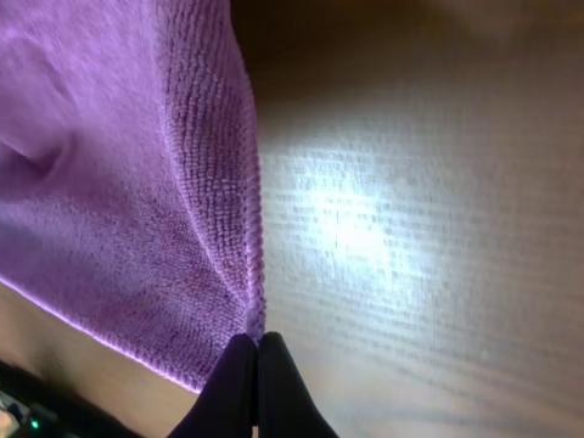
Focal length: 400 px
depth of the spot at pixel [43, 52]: 18.6 centimetres.
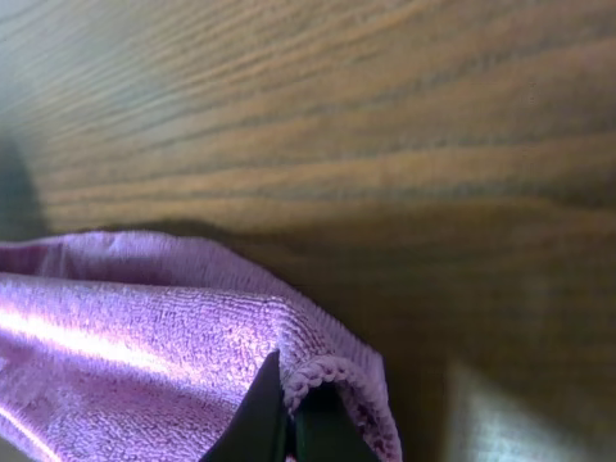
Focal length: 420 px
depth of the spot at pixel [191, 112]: 19.1 centimetres.
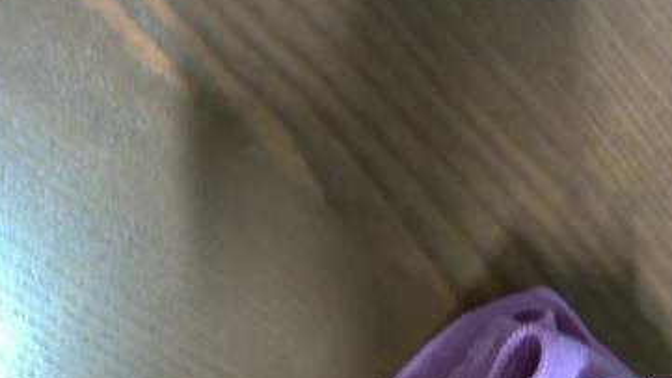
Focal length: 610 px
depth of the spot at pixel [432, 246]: 24.7 centimetres.
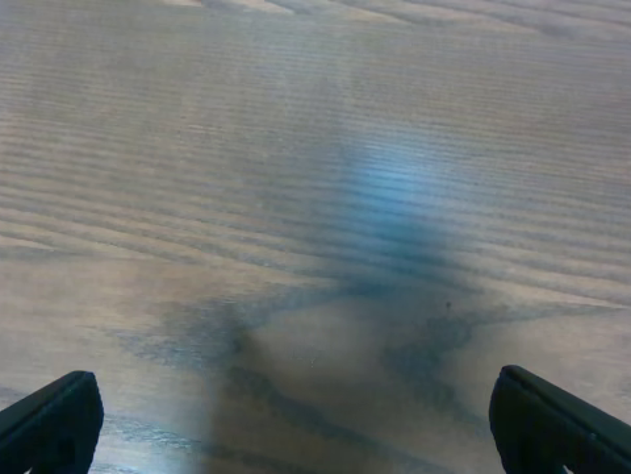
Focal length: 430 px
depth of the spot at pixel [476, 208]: 22.0 centimetres.
